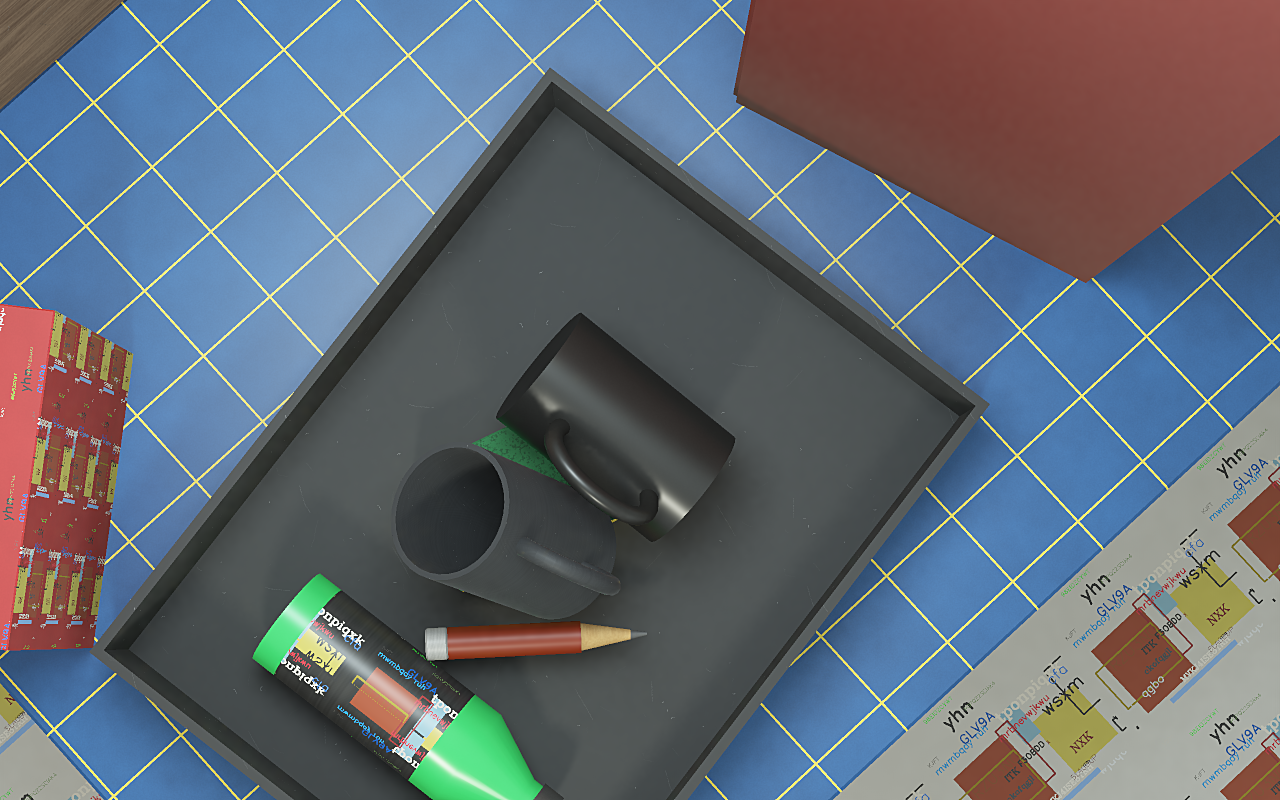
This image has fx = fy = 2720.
estimated 3D distance, the point at (1231, 84) to the mug near (530, 546): 0.47 m
range to the mug near (530, 546): 1.37 m
estimated depth of the point at (488, 351): 1.54 m
